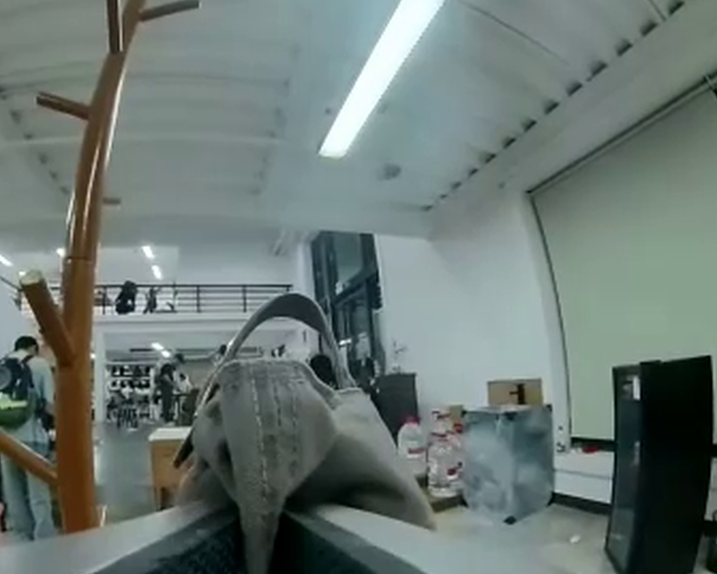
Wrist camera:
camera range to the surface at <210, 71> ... 1.85 m
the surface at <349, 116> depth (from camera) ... 2.02 m
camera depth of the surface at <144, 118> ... 2.01 m
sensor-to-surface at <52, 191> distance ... 2.13 m
